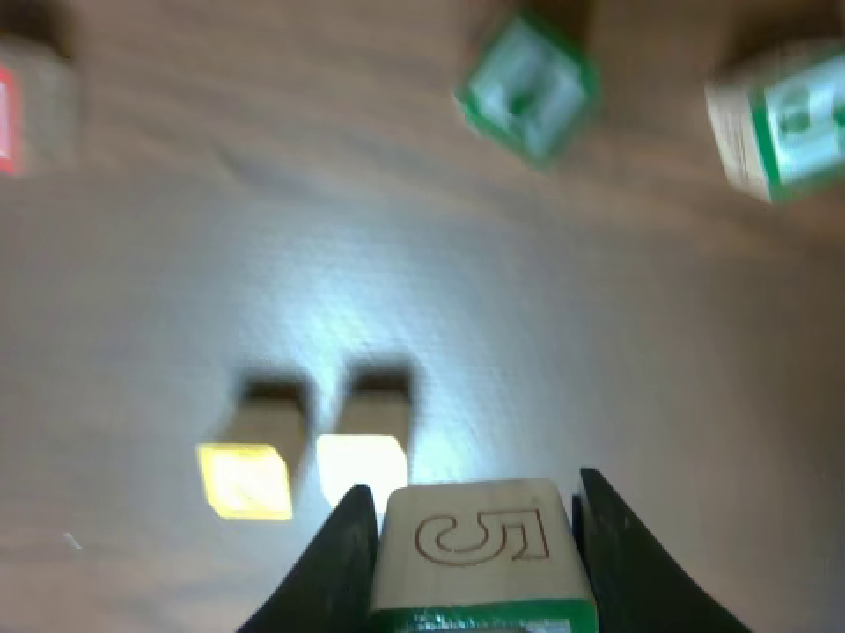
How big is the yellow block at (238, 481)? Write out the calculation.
Real span ≈ 3.2 cm
Opposite edges: (205, 481), (289, 481)
Apparent span = 289 - 205 = 84 px
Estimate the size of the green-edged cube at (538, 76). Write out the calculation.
Real span ≈ 3.2 cm
Opposite edges: (496, 138), (564, 40)
Apparent span = √((564 - 496)² + (138 - 40)²) = 119 px
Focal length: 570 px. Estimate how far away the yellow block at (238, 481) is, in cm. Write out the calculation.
Depth = focal length × real span / apparent span = 570 × 3.2 / 84 = 21.7 cm
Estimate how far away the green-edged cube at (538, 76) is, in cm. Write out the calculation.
Depth = focal length × real span / apparent span = 570 × 3.2 / 119 = 15.3 cm
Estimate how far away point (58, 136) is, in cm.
18.4
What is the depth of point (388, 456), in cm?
22.0
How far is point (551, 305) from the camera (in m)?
0.22
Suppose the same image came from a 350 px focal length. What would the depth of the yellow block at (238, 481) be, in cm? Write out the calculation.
Depth = focal length × real span / apparent span = 350 × 3.2 / 84 = 13.3 cm
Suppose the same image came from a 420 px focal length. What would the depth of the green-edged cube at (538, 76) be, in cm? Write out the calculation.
Depth = focal length × real span / apparent span = 420 × 3.2 / 119 = 11.3 cm
